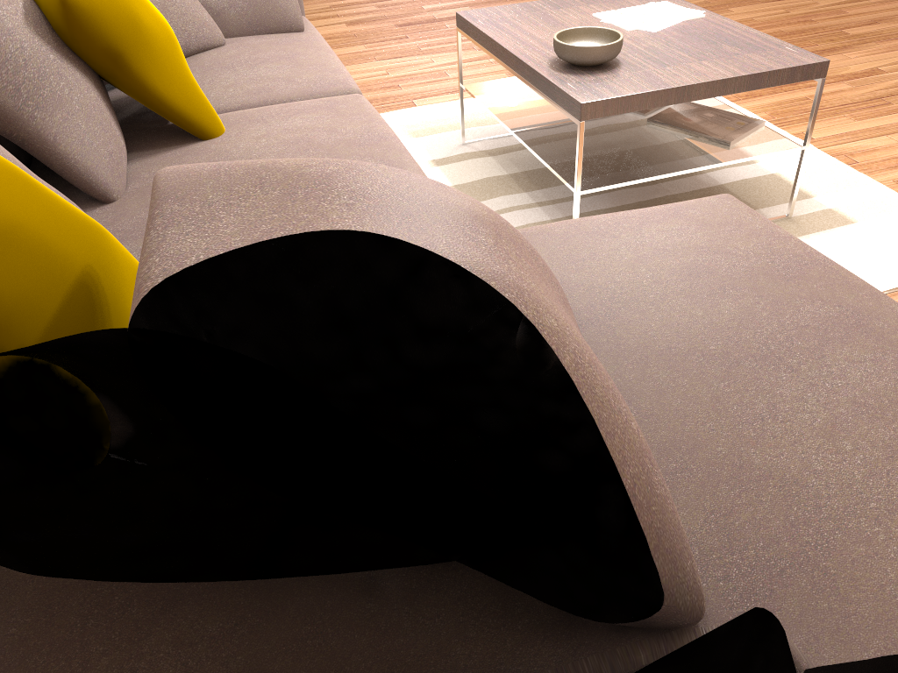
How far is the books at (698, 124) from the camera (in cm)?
279.7
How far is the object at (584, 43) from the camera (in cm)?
249.3
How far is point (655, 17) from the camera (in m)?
2.90
